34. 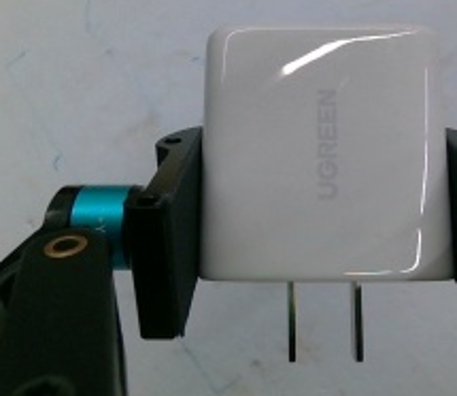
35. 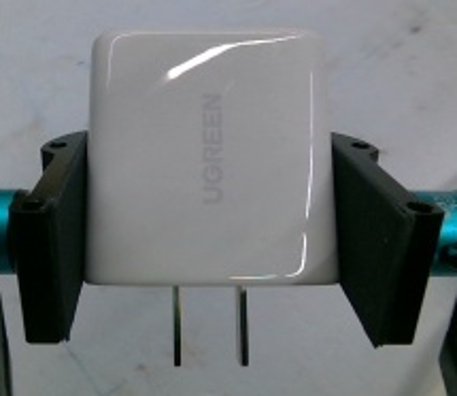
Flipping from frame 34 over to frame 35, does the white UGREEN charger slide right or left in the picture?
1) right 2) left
2) left
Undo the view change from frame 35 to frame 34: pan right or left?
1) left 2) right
2) right
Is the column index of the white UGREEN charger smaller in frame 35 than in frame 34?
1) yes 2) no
1) yes
